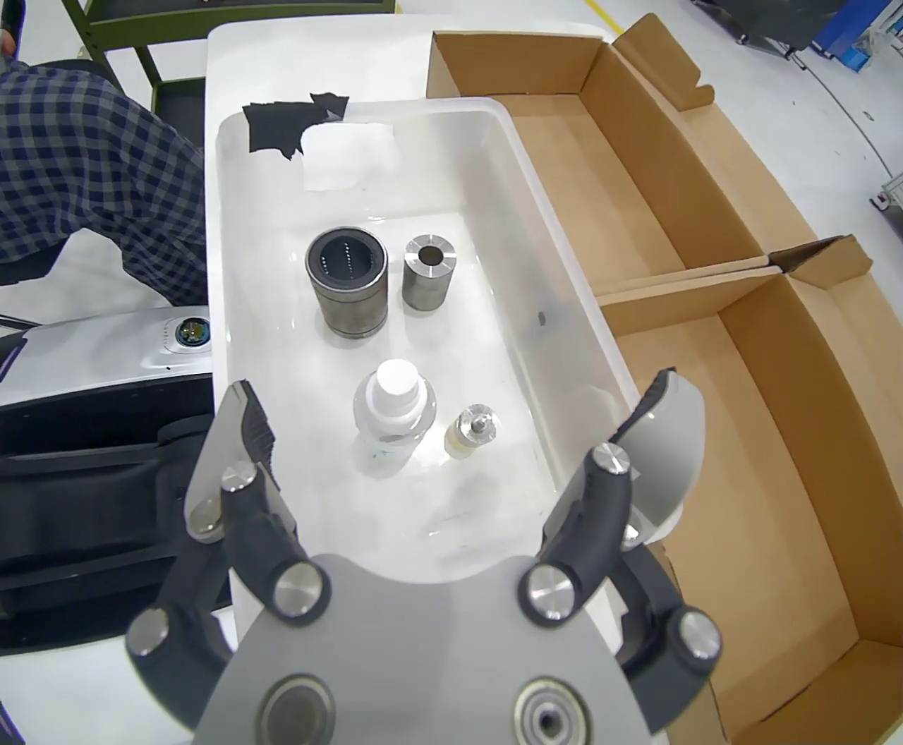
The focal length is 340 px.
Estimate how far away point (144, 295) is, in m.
0.844
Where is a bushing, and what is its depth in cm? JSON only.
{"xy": [427, 271], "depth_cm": 23.6}
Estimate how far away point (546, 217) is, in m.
0.207
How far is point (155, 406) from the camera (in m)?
0.508
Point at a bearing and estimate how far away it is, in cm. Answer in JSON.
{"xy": [347, 283], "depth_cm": 20.5}
